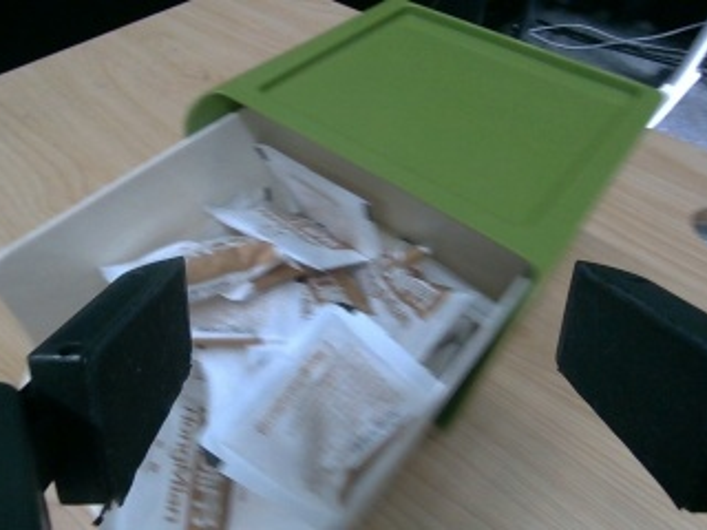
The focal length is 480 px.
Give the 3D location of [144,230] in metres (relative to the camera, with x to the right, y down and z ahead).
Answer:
(-0.084, -0.014, 0.187)

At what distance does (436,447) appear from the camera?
0.23 meters

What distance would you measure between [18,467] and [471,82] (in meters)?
0.20

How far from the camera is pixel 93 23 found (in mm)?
755

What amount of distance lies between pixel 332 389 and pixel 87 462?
88mm

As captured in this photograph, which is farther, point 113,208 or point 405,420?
point 113,208

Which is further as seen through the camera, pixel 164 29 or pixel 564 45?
pixel 564 45

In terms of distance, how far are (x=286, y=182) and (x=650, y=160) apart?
0.31 metres

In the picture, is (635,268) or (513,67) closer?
(513,67)

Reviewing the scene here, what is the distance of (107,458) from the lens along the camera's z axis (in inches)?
2.54

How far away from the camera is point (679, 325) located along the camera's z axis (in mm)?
72

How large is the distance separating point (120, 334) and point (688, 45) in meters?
2.20

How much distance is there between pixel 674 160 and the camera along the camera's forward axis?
0.39 m

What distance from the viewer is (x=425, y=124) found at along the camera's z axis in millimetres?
183

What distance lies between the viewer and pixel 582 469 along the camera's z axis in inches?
9.03

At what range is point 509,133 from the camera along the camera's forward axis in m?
0.18

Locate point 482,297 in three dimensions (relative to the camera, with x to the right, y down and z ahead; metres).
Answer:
(0.048, 0.012, 0.183)

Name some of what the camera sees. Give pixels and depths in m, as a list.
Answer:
- green box (445, 104): 0.193 m
